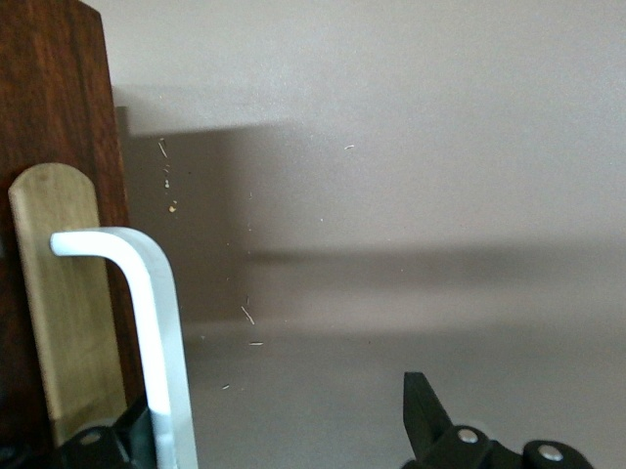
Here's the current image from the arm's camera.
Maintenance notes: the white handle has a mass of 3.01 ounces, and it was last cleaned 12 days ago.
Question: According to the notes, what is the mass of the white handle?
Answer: 3.01 ounces

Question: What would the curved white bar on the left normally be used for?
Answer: It looks like a handle, which is normally gripped to pull or open something.

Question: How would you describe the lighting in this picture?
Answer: Dim and uneven, with soft shadows

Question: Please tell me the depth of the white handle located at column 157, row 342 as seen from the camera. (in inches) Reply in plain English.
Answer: Its depth is about 4.5 inches.

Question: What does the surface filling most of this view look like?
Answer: It is a plain, smooth greyish surface with a few small pale flecks scattered on it.

